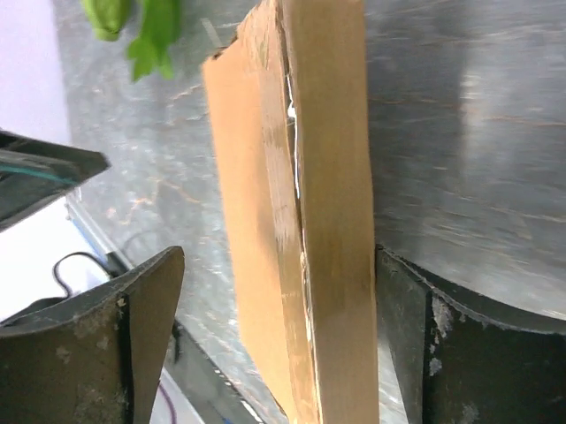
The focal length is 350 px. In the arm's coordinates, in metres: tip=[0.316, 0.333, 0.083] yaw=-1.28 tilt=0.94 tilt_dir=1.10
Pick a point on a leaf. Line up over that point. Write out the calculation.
Leaf: pixel (160, 31)
Where the gripper would land: (276, 254)
Error right in the picture ≈ -0.149 m
Error up in the picture ≈ 0.113 m
Picture right, in the arm's axes = (cos(yaw), sin(yaw)) = (cos(-1.28), sin(-1.28)) = (0.287, -0.958)
Picture up, in the arm's axes = (-sin(yaw), cos(yaw)) = (0.958, 0.287)
Move = error right × picture right + error up × picture up = -0.149 × (0.287, -0.958) + 0.113 × (0.958, 0.287) = (0.065, 0.175) m
Goal = tip + move = (0.316, 0.333) + (0.065, 0.175) = (0.381, 0.508) m
Length of the move = √(0.065² + 0.175²) = 0.187 m
Lined up before moving (within 0.02 m)? 0.187 ≥ 0.02, so no
